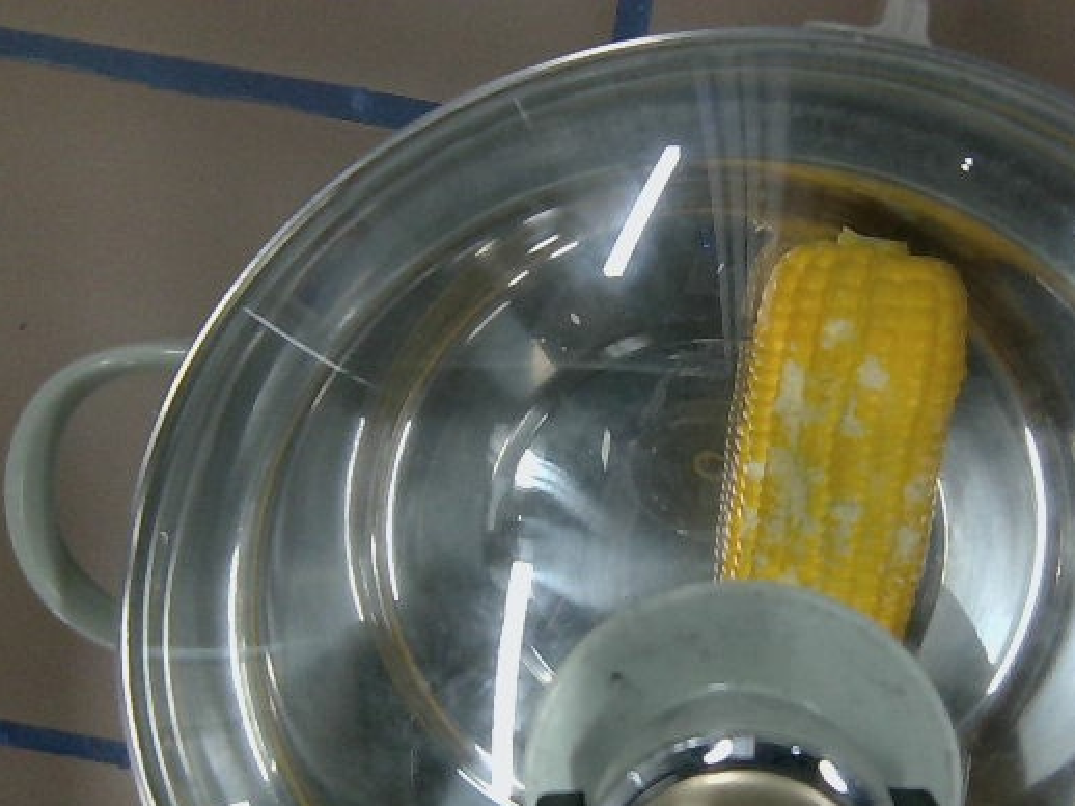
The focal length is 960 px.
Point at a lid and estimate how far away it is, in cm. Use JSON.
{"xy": [443, 428], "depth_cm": 26.8}
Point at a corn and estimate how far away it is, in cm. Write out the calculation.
Location: (853, 366)
Endpoints: (737, 405), (940, 448)
Span in the image = √((940 - 737)² + (448 - 405)²) = 208 px
True span ≈ 5.0 cm
Distance = focal length · true span / span in the image = 960 · 5.0 / 208 = 23.1 cm
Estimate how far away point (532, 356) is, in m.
0.267
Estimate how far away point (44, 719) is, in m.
0.352
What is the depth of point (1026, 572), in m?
0.276
